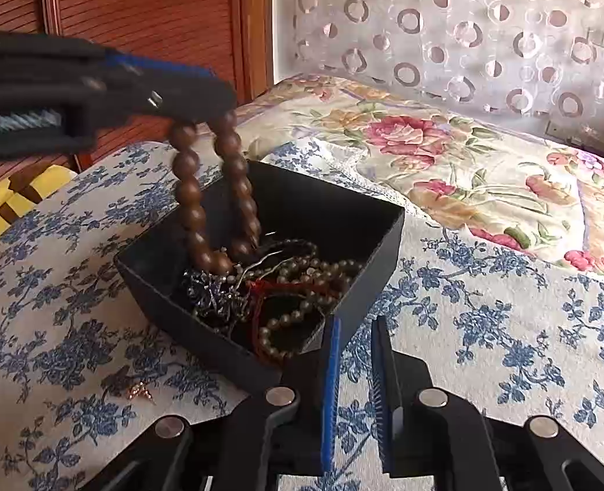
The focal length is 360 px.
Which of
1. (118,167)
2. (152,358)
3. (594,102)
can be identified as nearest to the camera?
(152,358)

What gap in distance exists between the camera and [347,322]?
18.3cm

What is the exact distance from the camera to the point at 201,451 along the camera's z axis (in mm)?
67

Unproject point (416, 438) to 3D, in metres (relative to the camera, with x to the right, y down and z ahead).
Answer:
(0.025, 0.045, 0.070)

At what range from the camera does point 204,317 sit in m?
0.222

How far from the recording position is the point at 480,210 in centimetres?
73.7

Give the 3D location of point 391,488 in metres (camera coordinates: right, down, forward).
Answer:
(0.039, 0.119, 0.140)

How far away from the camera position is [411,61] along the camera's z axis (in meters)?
1.748

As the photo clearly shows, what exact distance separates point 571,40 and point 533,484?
2.006 metres

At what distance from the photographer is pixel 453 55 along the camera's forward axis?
1600 millimetres

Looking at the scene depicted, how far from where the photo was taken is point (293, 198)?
0.253 m

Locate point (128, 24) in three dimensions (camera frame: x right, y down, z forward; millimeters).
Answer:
(-510, -601, 773)

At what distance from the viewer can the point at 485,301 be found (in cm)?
21.9

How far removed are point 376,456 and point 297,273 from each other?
133 millimetres

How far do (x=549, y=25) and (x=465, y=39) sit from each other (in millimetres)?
472

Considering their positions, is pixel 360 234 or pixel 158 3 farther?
pixel 158 3

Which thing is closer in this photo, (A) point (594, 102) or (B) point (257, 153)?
(B) point (257, 153)

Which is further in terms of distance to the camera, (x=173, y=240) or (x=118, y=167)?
(x=118, y=167)

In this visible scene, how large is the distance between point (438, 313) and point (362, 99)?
1194mm

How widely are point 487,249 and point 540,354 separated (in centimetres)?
9.9

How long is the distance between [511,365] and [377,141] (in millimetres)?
929

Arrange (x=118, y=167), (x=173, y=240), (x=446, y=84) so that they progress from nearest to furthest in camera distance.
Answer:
(x=173, y=240) → (x=118, y=167) → (x=446, y=84)

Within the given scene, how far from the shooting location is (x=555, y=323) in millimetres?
197
